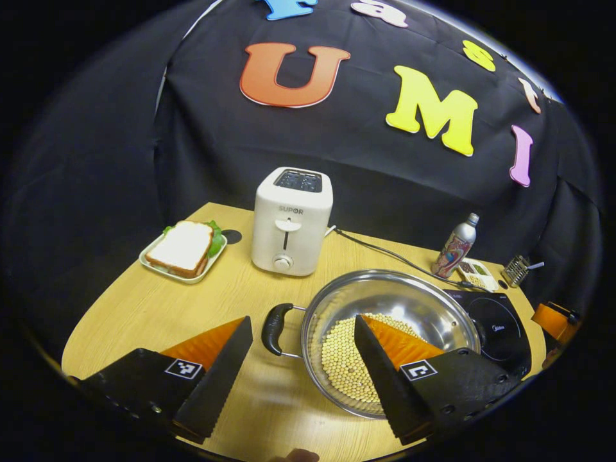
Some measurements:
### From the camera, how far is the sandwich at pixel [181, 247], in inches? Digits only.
11.6

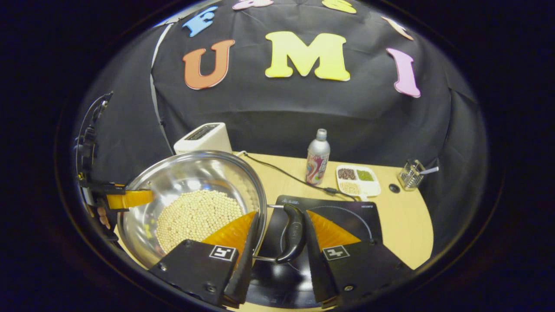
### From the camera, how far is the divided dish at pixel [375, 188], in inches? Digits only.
15.0

